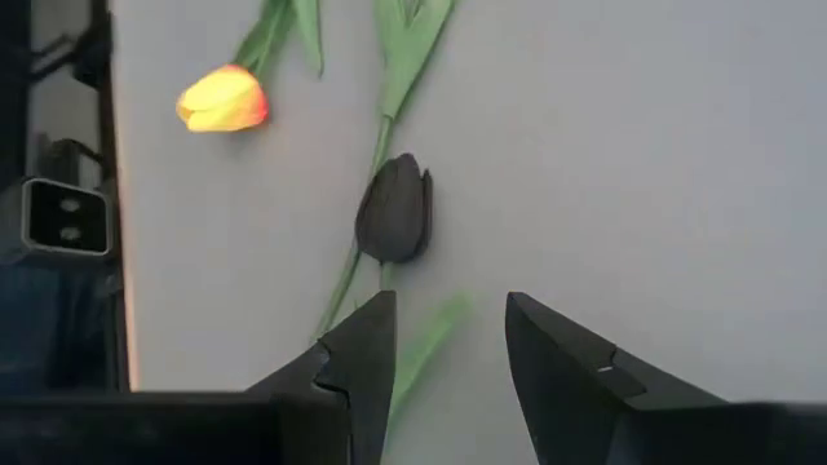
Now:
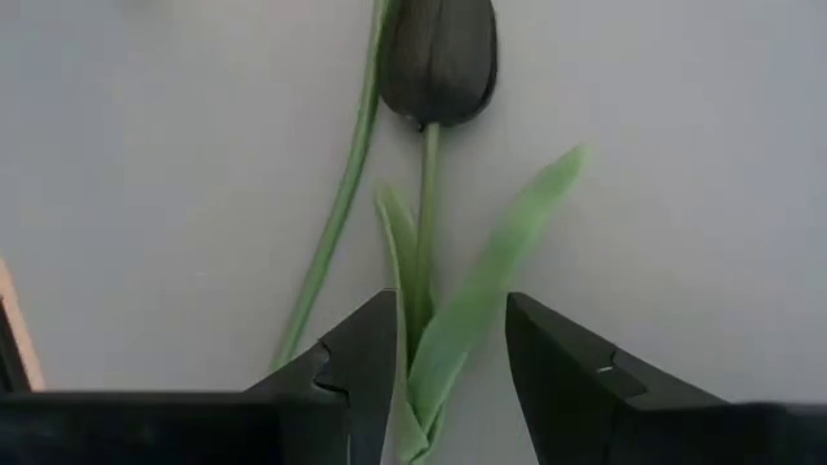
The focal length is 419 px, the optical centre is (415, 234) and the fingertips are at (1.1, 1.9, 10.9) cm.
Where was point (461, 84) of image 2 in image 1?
[398, 241]
